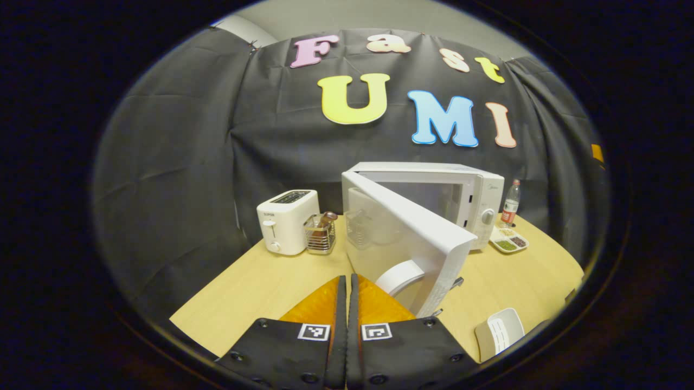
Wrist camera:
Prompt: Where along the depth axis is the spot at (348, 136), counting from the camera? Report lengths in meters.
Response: 0.725 m

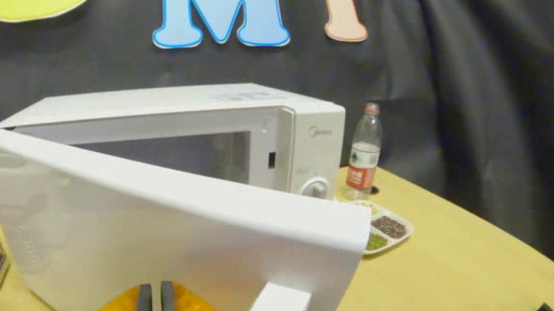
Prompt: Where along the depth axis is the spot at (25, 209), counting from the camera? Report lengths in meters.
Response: 0.192 m

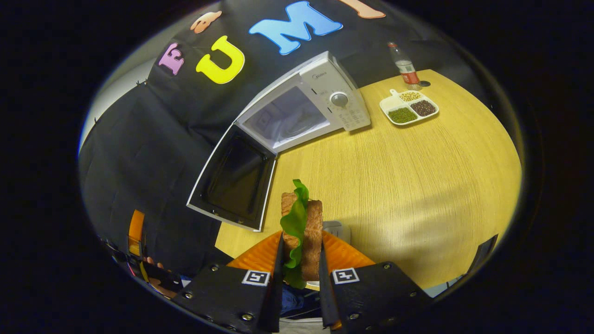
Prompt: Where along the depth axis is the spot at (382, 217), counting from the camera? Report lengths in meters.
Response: 0.230 m

